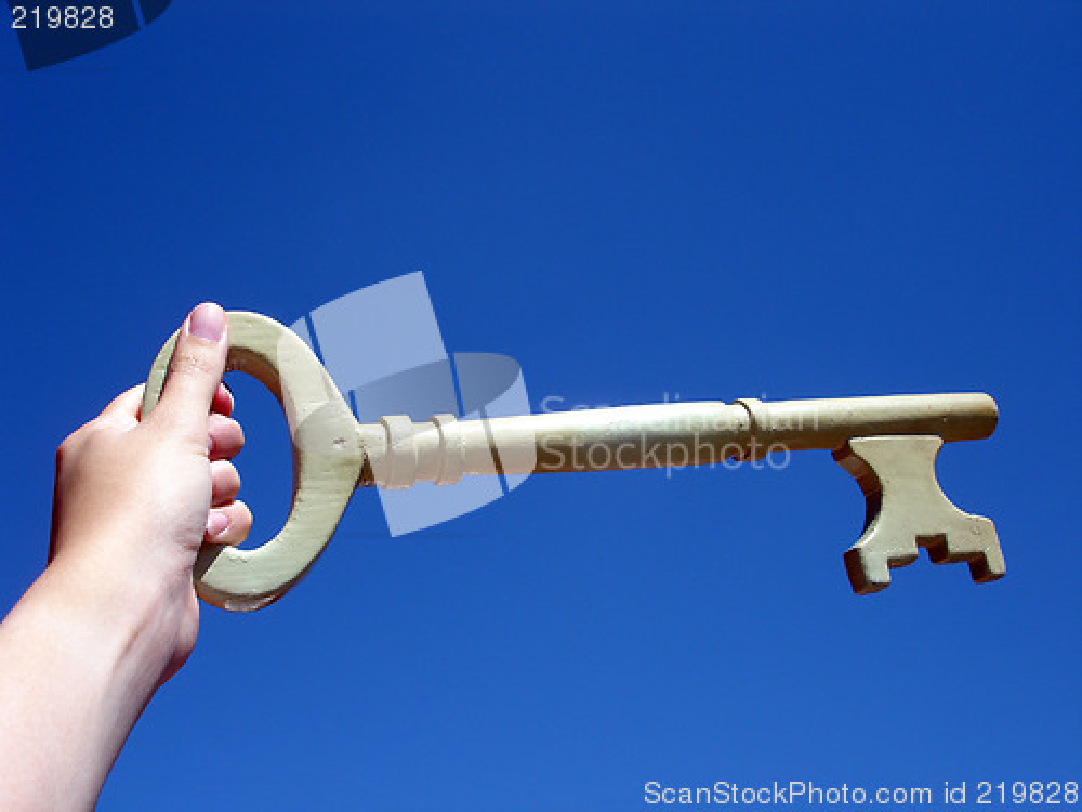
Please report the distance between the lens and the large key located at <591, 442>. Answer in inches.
The depth is 29.0 in.
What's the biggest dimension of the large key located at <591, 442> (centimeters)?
41.0 cm end to end.
